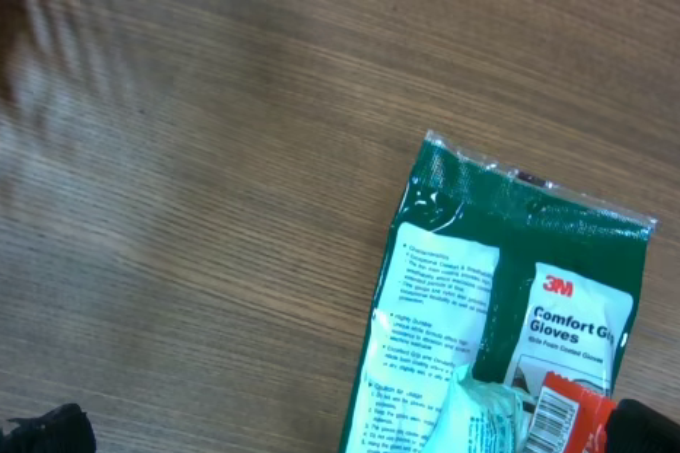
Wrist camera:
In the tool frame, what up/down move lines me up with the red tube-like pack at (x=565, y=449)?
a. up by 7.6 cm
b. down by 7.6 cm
b.
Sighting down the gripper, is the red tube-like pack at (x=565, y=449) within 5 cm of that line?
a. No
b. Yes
a.
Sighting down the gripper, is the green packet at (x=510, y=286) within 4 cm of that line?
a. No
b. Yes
a.
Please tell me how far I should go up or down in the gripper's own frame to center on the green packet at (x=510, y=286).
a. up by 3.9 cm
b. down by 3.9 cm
b.
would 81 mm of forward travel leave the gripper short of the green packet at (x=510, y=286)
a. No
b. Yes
b.
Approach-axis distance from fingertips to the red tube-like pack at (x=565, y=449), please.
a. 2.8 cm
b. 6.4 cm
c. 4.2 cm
b.
